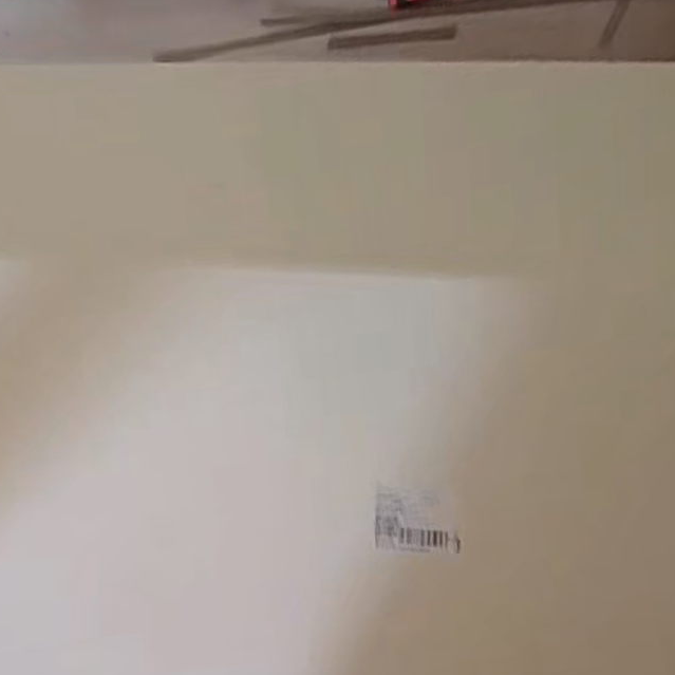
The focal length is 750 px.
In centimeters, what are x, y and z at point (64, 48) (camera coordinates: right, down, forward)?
(-60.6, -62.4, 167.6)

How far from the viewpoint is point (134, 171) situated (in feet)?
2.643

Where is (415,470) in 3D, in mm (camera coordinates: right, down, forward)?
(77, 142, 779)

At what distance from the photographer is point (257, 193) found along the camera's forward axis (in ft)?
2.802

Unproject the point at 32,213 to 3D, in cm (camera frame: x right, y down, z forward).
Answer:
(-31.2, -12.2, 75.0)

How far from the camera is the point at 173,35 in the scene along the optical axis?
169.0cm

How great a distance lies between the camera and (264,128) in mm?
839

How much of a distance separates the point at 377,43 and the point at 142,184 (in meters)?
1.034

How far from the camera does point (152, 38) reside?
1.690 m

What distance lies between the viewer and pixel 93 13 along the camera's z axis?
1724 mm

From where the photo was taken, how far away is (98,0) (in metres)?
1.741

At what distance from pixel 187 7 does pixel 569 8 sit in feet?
2.685

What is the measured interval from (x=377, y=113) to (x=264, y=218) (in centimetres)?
16.2

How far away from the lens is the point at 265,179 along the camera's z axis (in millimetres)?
852

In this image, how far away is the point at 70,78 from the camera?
759mm
